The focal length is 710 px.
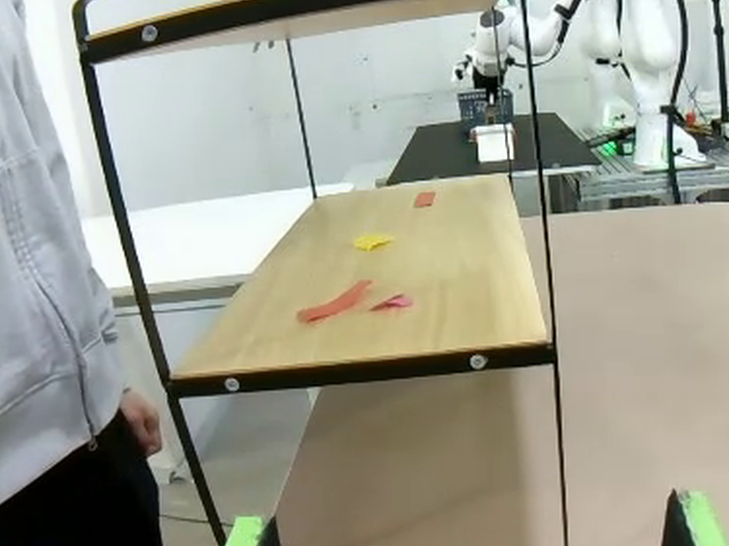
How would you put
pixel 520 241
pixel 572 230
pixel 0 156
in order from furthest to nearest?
1. pixel 572 230
2. pixel 0 156
3. pixel 520 241

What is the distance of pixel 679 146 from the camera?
1937 mm

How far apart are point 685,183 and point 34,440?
1860mm

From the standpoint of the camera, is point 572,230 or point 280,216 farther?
point 280,216

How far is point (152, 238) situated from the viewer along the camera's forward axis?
1408 mm

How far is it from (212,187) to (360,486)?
2.50 meters

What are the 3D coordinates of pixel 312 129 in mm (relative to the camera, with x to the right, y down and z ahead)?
(-278, -749, 3615)

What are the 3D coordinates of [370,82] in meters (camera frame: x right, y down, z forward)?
(0.021, -0.974, 3.517)

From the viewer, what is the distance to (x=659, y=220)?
1.00 m

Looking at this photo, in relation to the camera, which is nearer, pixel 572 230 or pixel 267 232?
pixel 572 230

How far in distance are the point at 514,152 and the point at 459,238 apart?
5.545ft

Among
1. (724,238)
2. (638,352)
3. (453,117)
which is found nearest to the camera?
(638,352)

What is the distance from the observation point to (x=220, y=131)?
3023 mm

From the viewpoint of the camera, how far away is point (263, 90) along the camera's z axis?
11.872ft

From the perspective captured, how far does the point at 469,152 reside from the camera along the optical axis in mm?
2201

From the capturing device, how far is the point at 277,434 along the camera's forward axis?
91.48 inches

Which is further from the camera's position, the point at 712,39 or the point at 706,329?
the point at 712,39

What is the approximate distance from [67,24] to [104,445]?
1.57 meters

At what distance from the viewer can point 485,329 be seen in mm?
357

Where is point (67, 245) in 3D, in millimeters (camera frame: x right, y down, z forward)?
(-280, -28, 623)

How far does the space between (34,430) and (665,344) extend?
0.58 m

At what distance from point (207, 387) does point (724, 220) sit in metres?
0.87

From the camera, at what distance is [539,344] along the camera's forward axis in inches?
13.04
